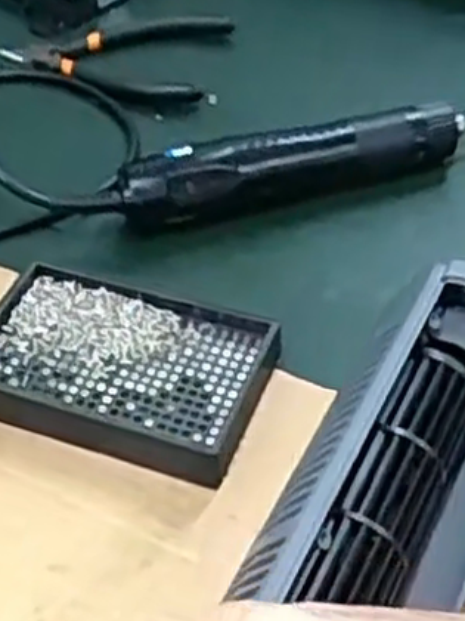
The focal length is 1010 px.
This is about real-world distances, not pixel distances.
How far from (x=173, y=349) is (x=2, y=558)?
128 mm

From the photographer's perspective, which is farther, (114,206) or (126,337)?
(114,206)

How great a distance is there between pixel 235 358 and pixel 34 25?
0.363 meters

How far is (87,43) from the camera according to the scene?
0.694 metres

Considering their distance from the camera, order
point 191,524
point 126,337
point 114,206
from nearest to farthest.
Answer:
point 191,524 → point 126,337 → point 114,206

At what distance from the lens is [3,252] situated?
55.3 cm

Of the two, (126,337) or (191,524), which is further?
(126,337)

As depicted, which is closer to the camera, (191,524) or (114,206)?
(191,524)

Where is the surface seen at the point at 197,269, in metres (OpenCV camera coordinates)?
(-0.020, -0.021, 0.547)

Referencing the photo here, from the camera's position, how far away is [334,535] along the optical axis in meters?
0.360

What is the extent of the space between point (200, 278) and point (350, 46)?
239mm

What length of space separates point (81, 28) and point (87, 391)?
1.126 feet

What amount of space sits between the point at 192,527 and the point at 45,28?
43.0 centimetres

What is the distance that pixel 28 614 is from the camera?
1.303 feet

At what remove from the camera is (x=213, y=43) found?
697 millimetres

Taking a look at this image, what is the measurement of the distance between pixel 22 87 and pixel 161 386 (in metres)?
0.289

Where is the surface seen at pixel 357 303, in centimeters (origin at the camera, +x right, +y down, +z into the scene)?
(6.4, -0.3, 53.1)

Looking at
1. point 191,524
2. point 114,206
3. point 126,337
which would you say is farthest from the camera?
point 114,206

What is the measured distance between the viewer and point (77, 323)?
1.615ft

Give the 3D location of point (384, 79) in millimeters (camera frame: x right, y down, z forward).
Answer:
(95, -146, 669)

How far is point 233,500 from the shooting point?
1.437 ft

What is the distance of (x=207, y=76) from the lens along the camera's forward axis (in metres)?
0.661

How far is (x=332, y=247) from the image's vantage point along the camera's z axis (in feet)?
1.847
